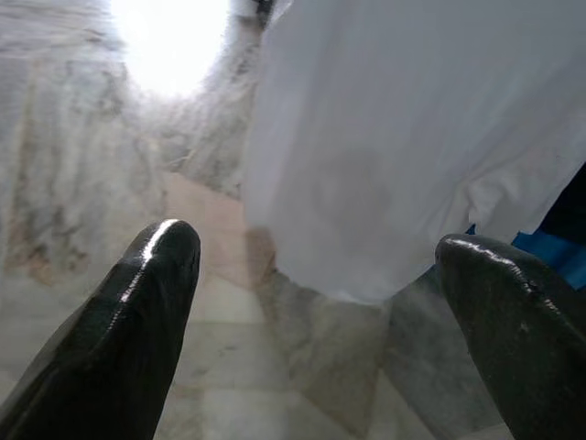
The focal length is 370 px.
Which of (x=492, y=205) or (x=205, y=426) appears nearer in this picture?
(x=492, y=205)

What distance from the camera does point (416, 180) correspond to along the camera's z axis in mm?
576

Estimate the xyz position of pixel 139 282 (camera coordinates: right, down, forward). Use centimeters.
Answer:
(-2.9, 1.2, 6.9)

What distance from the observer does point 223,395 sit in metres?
0.693

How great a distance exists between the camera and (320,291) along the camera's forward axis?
34.55 inches

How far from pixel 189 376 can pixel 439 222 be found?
1.736 ft

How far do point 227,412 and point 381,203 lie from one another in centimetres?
47.0

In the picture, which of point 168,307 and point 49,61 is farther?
point 49,61

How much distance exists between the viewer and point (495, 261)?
7.9 centimetres

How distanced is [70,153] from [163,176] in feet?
0.743

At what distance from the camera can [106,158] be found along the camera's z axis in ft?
3.033

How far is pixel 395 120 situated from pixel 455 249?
48.6 centimetres

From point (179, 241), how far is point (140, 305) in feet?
0.085

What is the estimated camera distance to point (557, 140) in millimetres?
433

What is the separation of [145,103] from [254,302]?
678mm

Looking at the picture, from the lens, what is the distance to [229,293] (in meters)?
0.807

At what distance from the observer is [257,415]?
69.0 centimetres

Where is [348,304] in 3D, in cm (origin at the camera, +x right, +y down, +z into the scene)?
(12.3, 20.1, 88.2)

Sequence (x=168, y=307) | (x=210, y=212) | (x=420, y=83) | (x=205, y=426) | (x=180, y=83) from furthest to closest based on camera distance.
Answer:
1. (x=180, y=83)
2. (x=210, y=212)
3. (x=205, y=426)
4. (x=420, y=83)
5. (x=168, y=307)

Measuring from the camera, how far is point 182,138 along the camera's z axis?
3.373 feet

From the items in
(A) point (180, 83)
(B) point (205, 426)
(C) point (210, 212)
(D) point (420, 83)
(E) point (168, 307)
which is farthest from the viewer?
(A) point (180, 83)

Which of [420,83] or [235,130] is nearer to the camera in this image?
[420,83]

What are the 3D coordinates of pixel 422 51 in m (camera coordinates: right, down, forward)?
(0.161, -0.216, 0.474)
